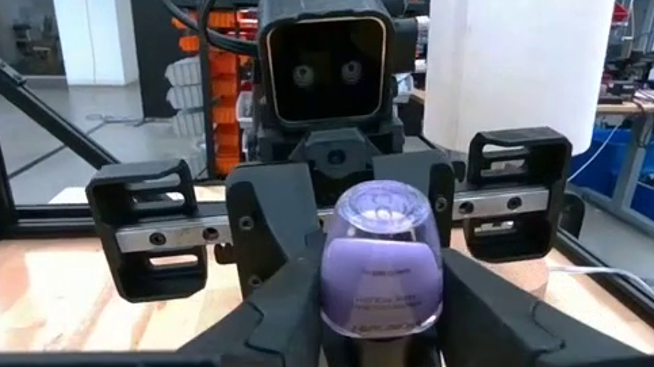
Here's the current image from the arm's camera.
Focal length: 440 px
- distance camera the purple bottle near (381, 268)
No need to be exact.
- Approximately 0.08 m.
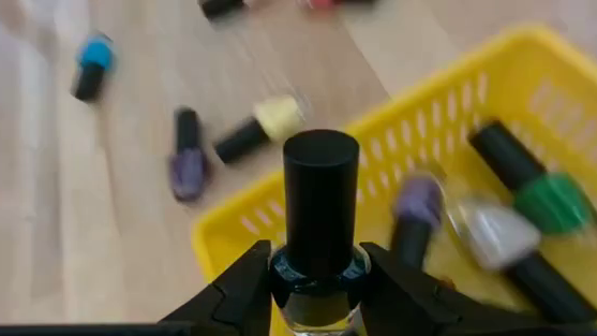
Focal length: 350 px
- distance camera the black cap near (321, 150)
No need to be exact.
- Approximately 0.07 m.
